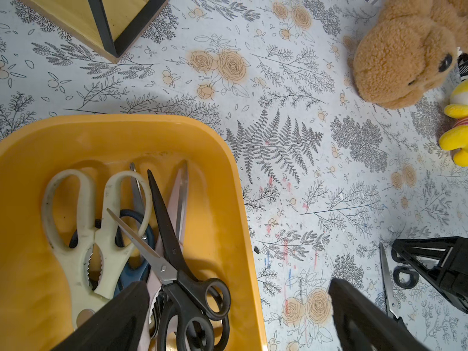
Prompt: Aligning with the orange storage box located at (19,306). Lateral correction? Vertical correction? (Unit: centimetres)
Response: Shift it 13.9 cm left and 4.0 cm down.

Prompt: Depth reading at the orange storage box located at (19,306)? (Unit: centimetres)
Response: 12.8 cm or so.

